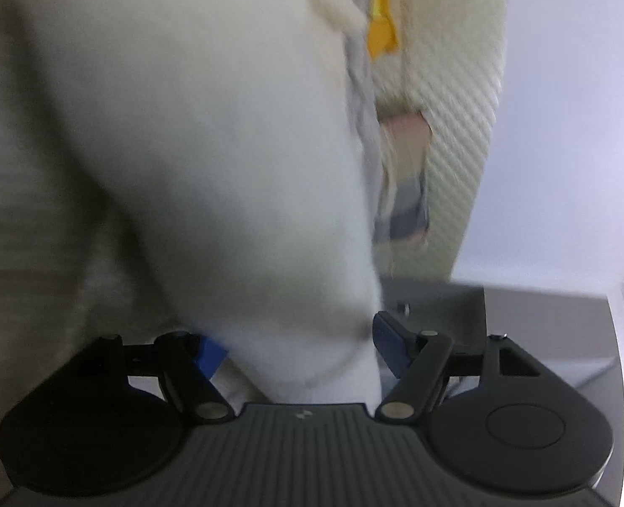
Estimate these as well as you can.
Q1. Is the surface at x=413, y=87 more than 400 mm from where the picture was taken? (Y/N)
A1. Y.

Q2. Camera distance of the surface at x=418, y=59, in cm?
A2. Roughly 86.2 cm.

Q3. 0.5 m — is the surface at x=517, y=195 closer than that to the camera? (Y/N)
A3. N.

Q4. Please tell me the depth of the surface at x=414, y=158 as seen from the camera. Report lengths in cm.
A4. Looks like 103.1 cm.

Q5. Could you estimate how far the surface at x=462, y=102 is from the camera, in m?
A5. That's 0.947 m.

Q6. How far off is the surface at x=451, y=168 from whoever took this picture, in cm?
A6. 114.6 cm, roughly.

